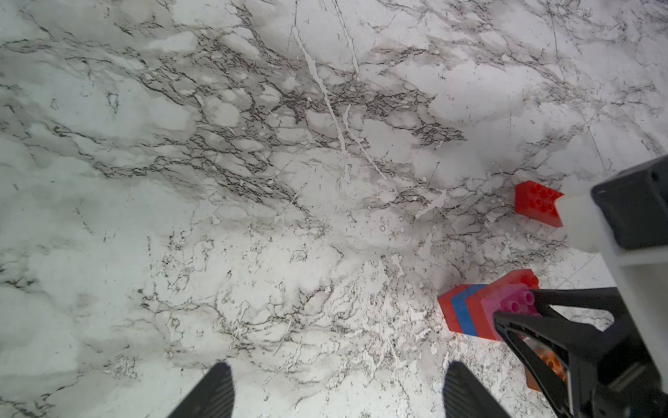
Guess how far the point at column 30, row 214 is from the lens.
Along the camera's viewing axis, the point at column 30, row 214 is 21.5 cm out.
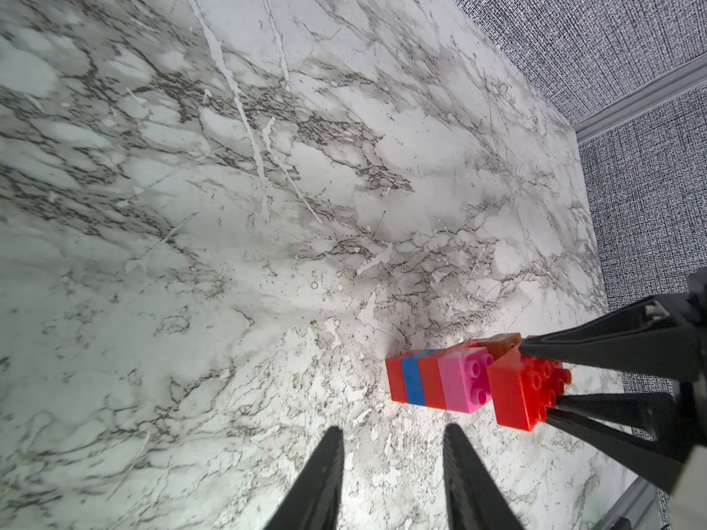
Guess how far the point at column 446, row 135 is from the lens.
Along the camera's viewing axis, the point at column 446, row 135 is 33.6 cm out.
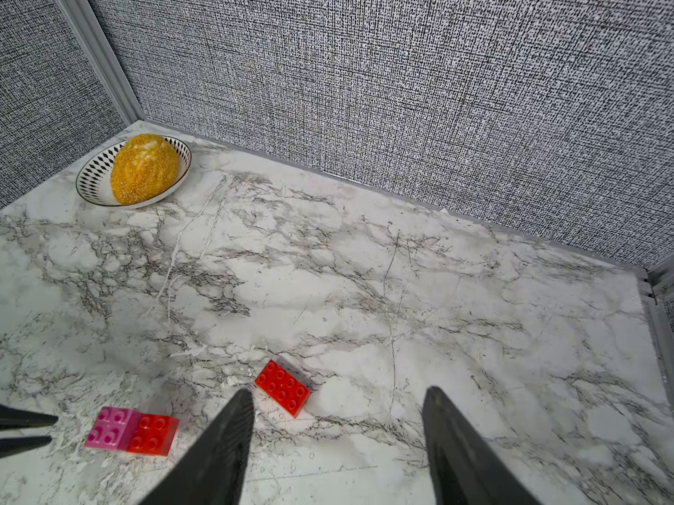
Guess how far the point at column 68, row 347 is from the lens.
Along the camera's viewing axis, the point at column 68, row 347 is 39.9 cm out.
